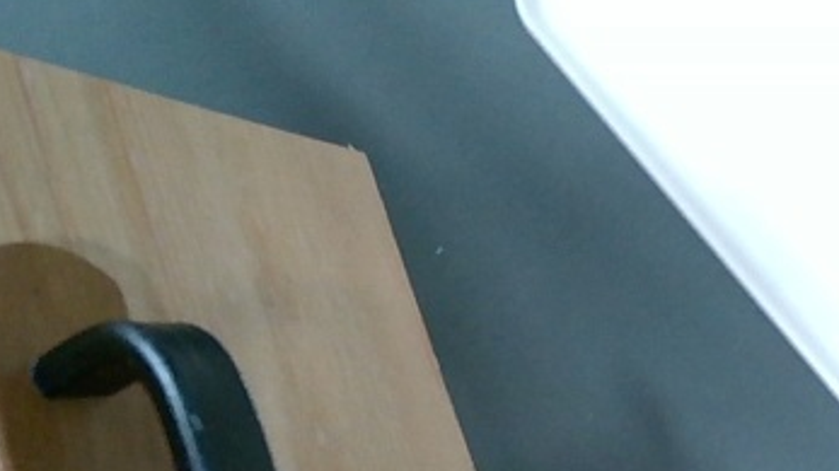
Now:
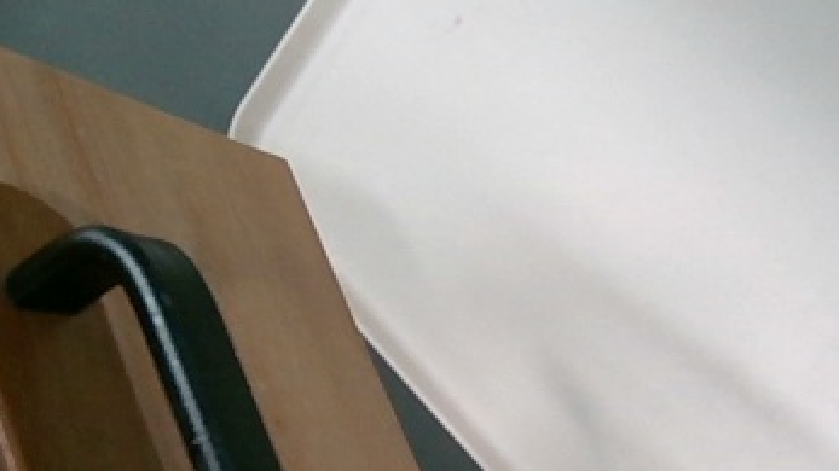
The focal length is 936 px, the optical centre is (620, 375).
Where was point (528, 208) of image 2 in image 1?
out of view
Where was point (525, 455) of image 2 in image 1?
out of view
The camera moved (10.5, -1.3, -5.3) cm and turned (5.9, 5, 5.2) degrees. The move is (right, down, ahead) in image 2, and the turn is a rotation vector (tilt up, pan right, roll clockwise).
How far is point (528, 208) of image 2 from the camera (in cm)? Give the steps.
In image 1: out of view, so can't triangulate
Depth by eye ≈ 42.2 cm
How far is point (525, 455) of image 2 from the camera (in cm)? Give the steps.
In image 1: out of view, so can't triangulate
Depth by eye ≈ 42.2 cm
